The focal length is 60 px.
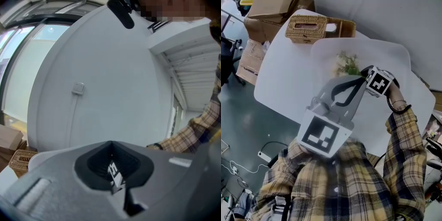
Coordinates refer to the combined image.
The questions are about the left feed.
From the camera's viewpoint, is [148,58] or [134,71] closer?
[134,71]

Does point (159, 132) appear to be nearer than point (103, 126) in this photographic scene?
No

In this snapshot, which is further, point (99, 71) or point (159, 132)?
point (159, 132)

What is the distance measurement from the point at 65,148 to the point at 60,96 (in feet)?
1.404

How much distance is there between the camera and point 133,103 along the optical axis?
0.710 m

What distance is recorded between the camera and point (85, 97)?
49.1cm

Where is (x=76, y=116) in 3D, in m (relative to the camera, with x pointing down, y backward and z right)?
(0.046, -0.470, -0.264)

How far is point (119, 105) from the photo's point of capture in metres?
0.635

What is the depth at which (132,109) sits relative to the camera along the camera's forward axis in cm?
71.0

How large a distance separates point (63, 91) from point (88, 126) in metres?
0.341

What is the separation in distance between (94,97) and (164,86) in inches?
56.68

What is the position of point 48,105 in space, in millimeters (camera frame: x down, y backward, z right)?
(-39, -364, -458)

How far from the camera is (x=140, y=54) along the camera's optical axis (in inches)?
29.17

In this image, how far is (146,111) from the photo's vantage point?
0.833 meters

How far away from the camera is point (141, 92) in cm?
76.7

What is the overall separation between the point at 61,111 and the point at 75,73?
1.045 ft

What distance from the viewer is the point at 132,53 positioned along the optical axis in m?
0.673

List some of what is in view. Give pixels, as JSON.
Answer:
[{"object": "wicker basket", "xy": [20, 162]}]
